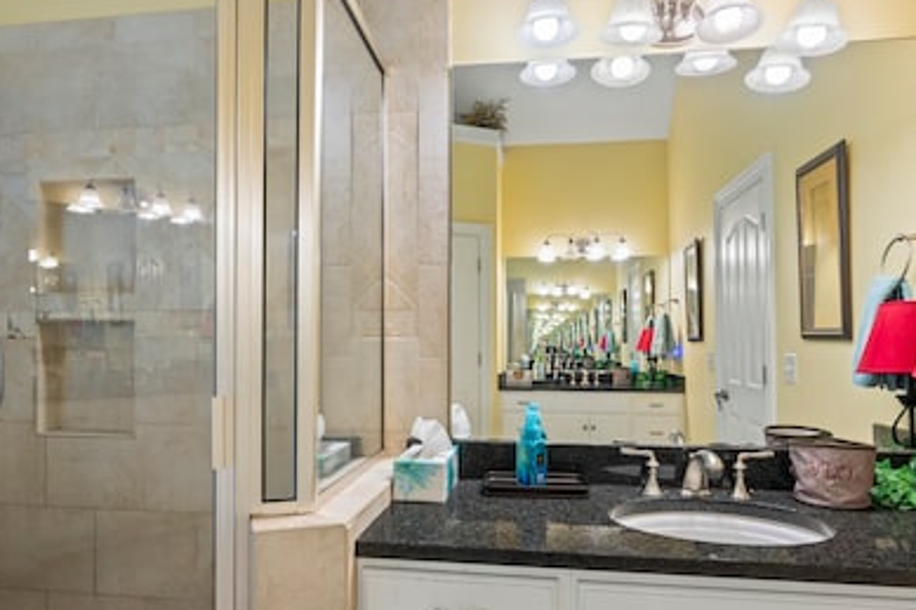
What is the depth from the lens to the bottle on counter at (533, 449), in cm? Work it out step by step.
Opposite edges: (531, 402), (531, 486)
Real size across the line of sight ≈ 21.8 cm
Size in the image = 486 - 402 = 84 px
Focal length ≈ 690 px
Distance = focal length · real size / size in the image = 690 · 21.8 / 84 = 179.1 cm
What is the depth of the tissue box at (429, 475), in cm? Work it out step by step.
Opposite edges: (391, 477), (457, 477)
Real size across the line of sight ≈ 15.9 cm
Size in the image = 457 - 391 = 66 px
Distance = focal length · real size / size in the image = 690 · 15.9 / 66 = 166.2 cm
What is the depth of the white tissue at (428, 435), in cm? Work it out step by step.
Opposite edges: (406, 442), (453, 442)
Real size across the line of sight ≈ 12.0 cm
Size in the image = 453 - 406 = 47 px
Distance = focal length · real size / size in the image = 690 · 12.0 / 47 = 176.2 cm
